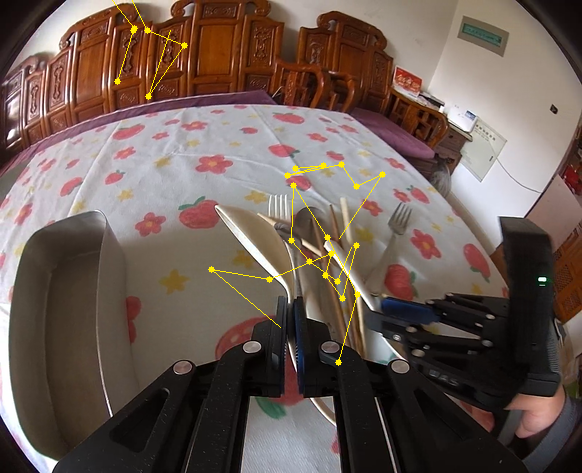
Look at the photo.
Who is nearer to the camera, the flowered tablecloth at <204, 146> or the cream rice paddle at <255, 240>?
It's the cream rice paddle.

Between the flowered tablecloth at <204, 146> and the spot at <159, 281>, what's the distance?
~25.5 centimeters

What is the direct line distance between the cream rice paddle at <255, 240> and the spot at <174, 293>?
~9.9 centimeters

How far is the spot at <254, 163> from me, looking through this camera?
It's 31.9 centimeters away.

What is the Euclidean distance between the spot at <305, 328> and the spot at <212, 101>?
roughly 104.2 centimeters

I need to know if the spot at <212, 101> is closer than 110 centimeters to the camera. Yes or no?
Yes

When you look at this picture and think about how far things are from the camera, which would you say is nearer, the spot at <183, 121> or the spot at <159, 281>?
I'd say the spot at <159, 281>.

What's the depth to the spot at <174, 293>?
About 17.4 centimeters.

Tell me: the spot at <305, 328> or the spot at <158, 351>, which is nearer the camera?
The spot at <305, 328> is nearer.

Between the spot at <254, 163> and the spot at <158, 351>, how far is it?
It's about 27.9 centimeters.

